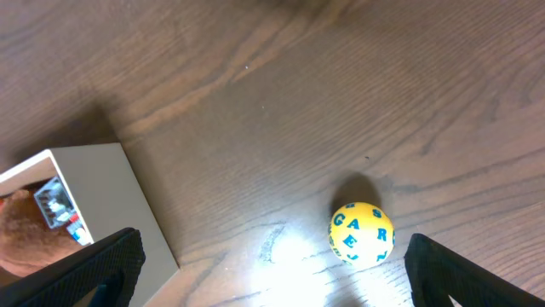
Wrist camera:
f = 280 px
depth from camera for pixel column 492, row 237 Around 11.8 in.
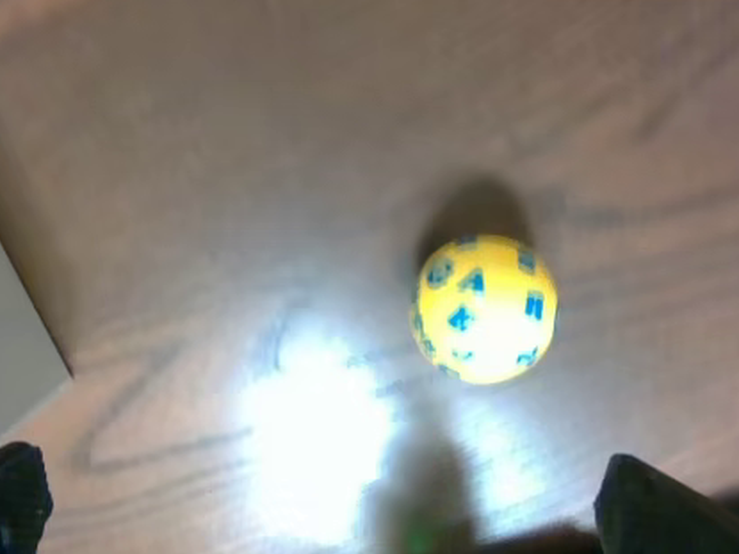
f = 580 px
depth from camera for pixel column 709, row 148 Around 11.4 in.
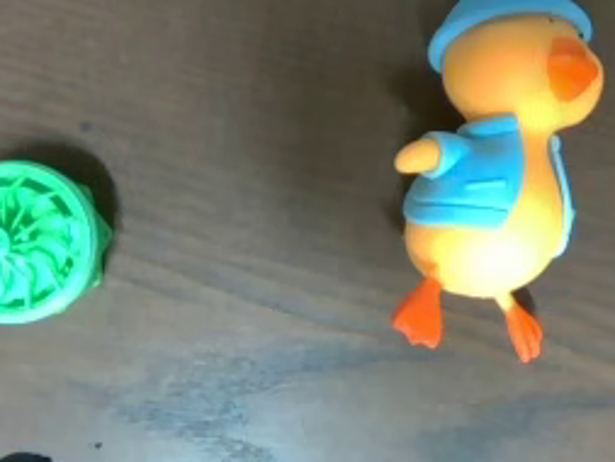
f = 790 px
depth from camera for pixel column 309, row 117 Around 11.3 in.
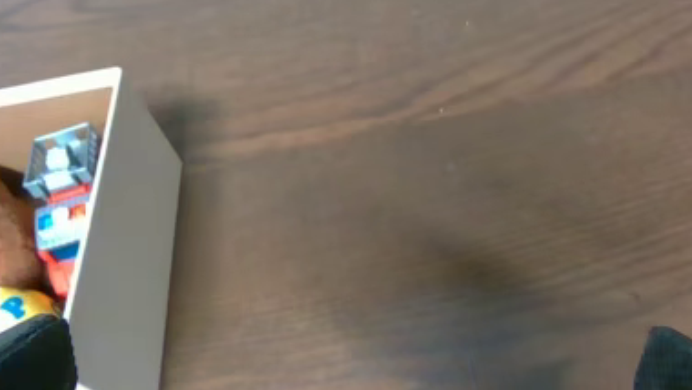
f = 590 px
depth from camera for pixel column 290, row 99 Around 18.0 in.
